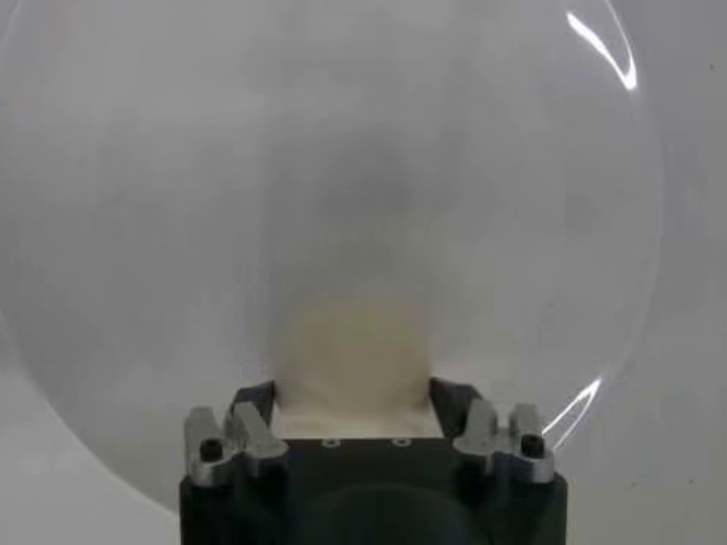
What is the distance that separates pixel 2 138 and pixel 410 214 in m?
0.179

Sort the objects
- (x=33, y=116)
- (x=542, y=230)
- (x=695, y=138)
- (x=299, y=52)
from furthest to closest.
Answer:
1. (x=695, y=138)
2. (x=542, y=230)
3. (x=299, y=52)
4. (x=33, y=116)

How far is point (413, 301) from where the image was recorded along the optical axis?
0.249 meters

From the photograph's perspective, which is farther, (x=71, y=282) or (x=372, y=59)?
(x=372, y=59)

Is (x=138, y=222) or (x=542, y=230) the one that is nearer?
(x=138, y=222)

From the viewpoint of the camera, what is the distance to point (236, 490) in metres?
0.137

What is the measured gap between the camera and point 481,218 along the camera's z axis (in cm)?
25.4

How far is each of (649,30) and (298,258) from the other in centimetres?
23.0

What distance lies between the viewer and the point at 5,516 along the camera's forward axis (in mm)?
209

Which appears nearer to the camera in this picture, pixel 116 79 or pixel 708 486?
pixel 116 79

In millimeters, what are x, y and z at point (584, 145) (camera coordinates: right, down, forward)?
(113, -65, 259)

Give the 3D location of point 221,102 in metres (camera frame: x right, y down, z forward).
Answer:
(-0.064, -0.076, 0.217)

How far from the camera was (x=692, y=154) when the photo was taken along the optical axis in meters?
0.291

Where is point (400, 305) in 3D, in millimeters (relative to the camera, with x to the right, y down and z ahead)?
(18, 17, 247)

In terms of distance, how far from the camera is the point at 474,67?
246 millimetres

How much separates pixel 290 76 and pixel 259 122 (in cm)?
2.6

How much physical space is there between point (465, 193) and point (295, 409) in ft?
0.450

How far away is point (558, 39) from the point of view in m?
0.246

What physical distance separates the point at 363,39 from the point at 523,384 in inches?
7.60

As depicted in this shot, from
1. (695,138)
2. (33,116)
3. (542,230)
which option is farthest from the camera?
(695,138)

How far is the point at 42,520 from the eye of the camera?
213mm

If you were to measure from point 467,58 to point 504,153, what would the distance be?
0.050 m

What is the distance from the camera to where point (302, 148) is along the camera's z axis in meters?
0.229
